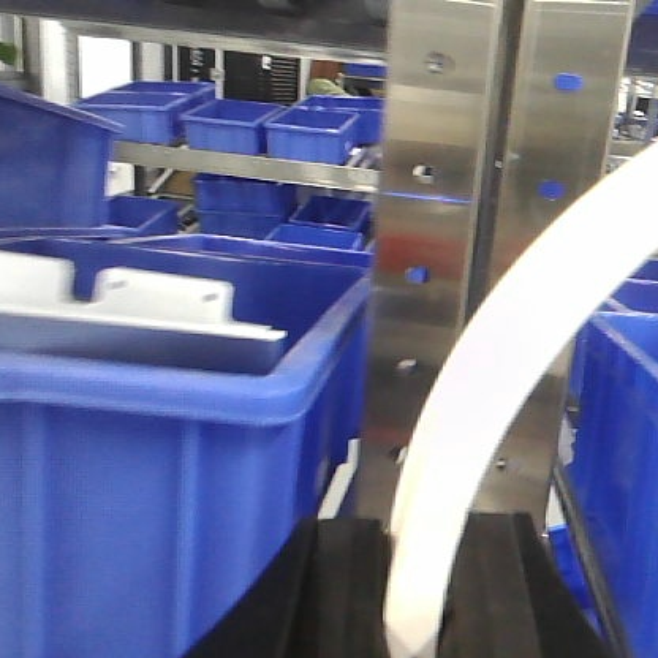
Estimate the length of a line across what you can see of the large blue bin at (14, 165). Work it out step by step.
Actual span: about 14.8 cm
Opposite edges: (14, 90), (14, 226)
Span in the image = 226 - 90 = 136 px
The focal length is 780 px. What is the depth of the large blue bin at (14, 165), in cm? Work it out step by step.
Distance = focal length * actual span / span in the image = 780 * 14.8 / 136 = 84.9 cm
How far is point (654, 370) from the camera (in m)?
0.440
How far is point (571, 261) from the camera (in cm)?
10.6
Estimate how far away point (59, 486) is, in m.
0.332
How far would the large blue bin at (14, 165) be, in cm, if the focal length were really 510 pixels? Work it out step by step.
Distance = focal length * actual span / span in the image = 510 * 14.8 / 136 = 55.5 cm
